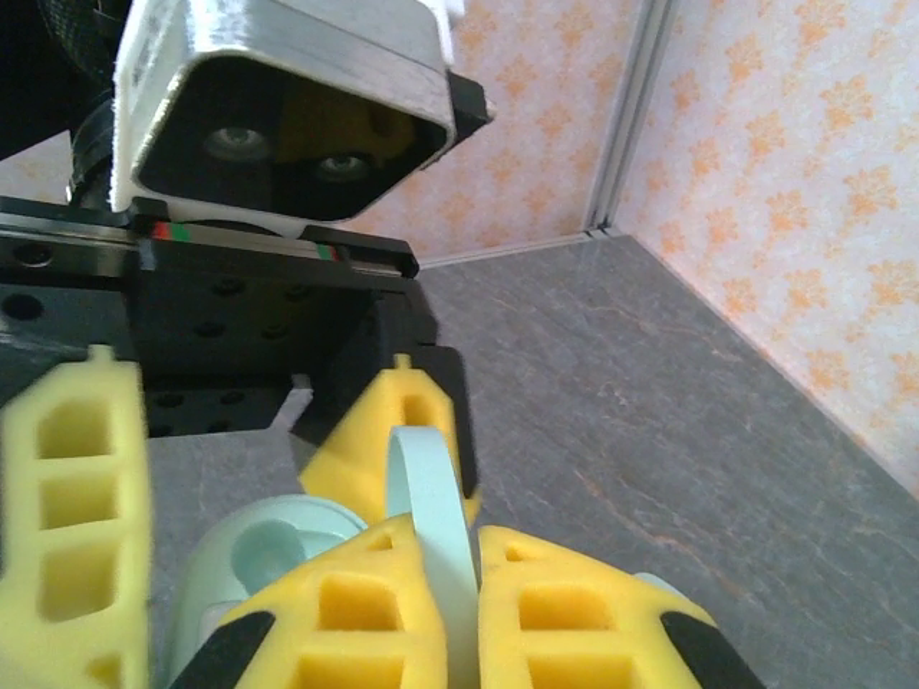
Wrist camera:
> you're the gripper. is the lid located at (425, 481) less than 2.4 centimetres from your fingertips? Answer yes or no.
yes
